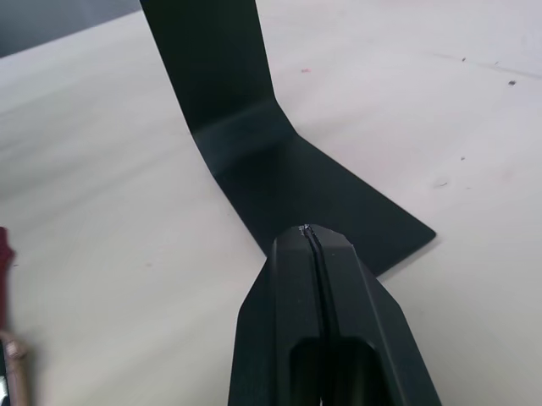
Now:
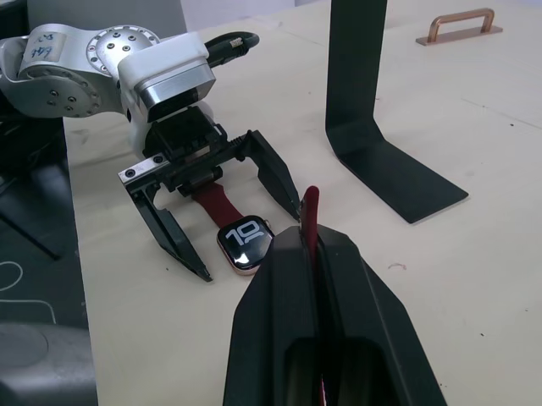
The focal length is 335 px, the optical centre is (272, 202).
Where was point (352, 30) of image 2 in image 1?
out of view
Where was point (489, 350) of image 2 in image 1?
out of view
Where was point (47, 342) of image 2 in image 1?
out of view
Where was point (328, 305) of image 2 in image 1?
on the gripper
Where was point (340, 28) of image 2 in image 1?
out of view
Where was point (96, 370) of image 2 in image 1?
out of view
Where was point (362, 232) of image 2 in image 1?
hidden
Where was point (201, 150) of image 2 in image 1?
out of view
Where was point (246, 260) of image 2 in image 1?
out of view
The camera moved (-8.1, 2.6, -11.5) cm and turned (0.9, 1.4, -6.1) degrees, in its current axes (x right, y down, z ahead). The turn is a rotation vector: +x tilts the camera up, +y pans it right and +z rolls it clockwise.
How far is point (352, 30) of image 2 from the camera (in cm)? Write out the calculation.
In image 1: out of view, so can't triangulate
Depth ≈ 25.5 cm
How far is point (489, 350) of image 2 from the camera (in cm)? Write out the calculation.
In image 1: out of view, so can't triangulate
Depth ≈ 16.4 cm
